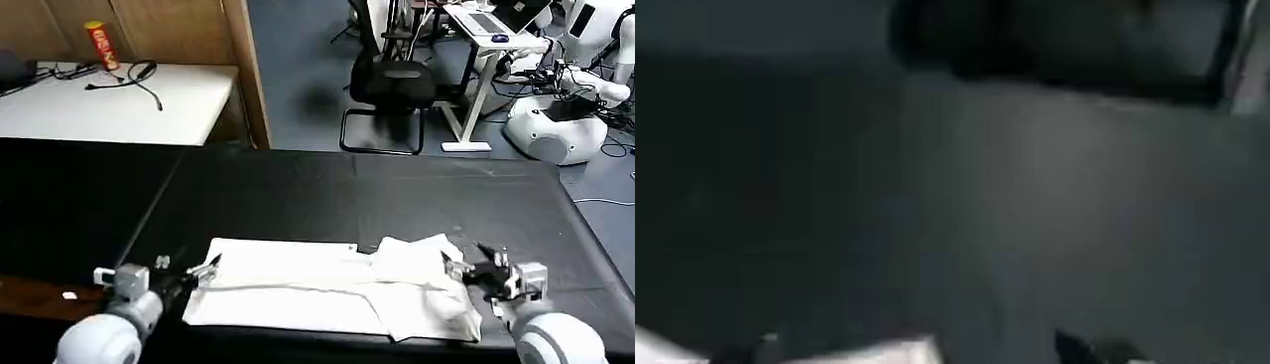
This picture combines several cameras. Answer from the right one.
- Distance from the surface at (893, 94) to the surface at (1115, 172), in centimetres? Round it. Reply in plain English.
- A string stretched from the surface at (1115, 172) to the surface at (893, 94) would measure 18 cm.
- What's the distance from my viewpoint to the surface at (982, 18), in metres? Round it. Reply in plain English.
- The surface at (982, 18) is at a depth of 1.54 m.
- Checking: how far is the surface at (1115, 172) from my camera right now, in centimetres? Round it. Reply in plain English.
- The surface at (1115, 172) has a depth from the camera of 49 cm.
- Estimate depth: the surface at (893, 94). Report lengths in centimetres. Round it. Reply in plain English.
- From where the picture was taken, the surface at (893, 94) is about 56 cm away.
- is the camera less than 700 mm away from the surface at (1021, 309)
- yes
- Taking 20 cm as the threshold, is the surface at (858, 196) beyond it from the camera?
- yes
